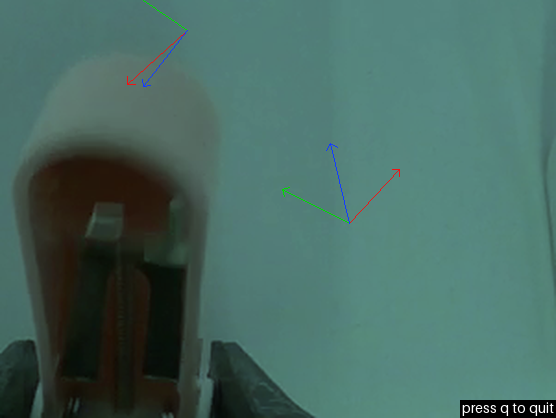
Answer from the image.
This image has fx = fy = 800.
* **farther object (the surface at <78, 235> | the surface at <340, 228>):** The surface at <340, 228>
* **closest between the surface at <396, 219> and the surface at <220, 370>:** The surface at <220, 370>
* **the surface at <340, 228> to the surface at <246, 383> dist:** 5.0 cm
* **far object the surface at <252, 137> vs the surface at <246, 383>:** The surface at <252, 137>
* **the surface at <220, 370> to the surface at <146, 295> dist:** 3.5 cm
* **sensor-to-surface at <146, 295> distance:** 10.0 cm
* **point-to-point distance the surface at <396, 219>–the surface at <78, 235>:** 8.4 cm
